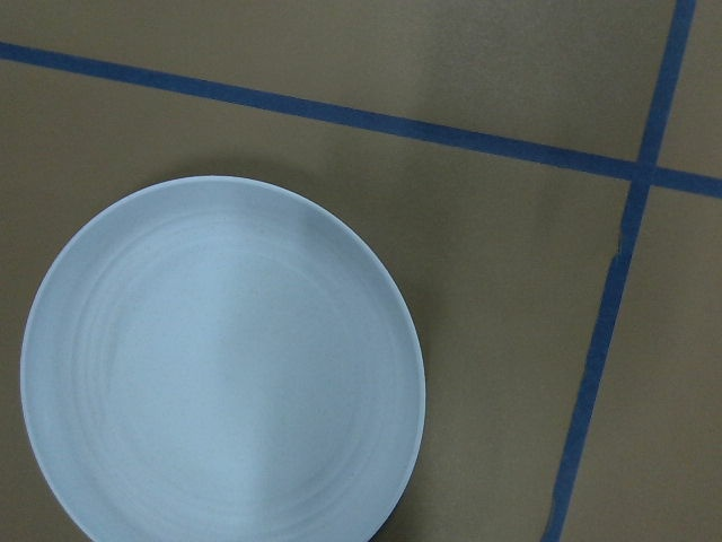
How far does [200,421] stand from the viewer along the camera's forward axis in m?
0.30

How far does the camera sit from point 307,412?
0.968 ft

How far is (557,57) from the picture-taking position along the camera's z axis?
275 mm

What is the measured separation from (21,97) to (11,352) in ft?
0.52

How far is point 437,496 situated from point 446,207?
6.40 inches

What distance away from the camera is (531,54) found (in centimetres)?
27.7

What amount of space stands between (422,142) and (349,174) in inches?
1.74

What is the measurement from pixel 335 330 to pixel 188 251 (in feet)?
0.31

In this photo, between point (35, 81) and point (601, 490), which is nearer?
point (601, 490)

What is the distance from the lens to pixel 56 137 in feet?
1.03

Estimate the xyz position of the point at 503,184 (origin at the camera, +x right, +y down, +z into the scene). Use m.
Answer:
(0.076, -0.046, 0.282)

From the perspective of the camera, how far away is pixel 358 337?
286mm

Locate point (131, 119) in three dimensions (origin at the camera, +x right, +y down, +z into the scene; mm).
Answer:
(-136, -89, 308)

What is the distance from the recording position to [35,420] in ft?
0.96

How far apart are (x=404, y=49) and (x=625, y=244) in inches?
6.23

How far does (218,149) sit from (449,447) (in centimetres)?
21.5

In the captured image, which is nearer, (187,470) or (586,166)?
(586,166)

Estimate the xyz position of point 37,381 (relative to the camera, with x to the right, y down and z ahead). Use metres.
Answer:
(-0.183, 0.063, 0.294)

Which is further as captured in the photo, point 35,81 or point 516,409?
point 35,81

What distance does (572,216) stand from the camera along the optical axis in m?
0.28

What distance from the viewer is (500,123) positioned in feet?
0.92
